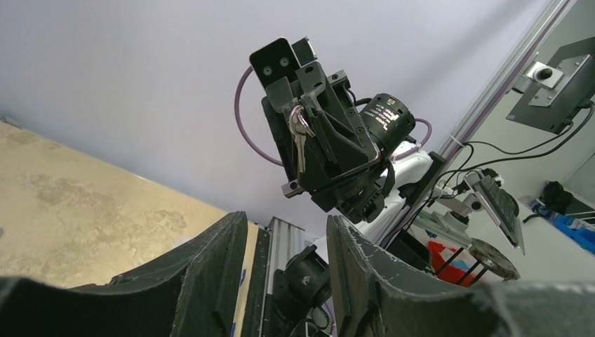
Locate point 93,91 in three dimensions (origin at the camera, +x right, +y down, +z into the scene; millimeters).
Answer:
(-480, -183, 686)

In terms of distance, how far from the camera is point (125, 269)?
1.644ft

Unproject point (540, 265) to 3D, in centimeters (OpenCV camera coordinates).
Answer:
(190.5, 75.0, 238.2)

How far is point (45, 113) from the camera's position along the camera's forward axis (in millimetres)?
706

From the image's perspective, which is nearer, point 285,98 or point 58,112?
point 285,98

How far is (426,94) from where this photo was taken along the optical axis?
2.316 feet

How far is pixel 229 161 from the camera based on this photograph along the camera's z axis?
76.5cm

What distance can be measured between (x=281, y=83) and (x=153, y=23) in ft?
1.744

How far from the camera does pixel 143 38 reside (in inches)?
25.22

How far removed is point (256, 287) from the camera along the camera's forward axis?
2.004 feet

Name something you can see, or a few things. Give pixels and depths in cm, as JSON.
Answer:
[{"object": "key", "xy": [300, 140], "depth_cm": 16.9}]

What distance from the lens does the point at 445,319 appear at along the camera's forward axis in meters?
0.039

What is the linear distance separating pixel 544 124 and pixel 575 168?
260.4cm

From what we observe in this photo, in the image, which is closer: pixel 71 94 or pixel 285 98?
pixel 285 98

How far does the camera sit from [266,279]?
643 millimetres

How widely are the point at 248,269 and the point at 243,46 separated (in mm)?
478

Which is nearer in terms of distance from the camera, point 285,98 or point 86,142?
point 285,98

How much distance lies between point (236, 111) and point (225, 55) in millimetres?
126
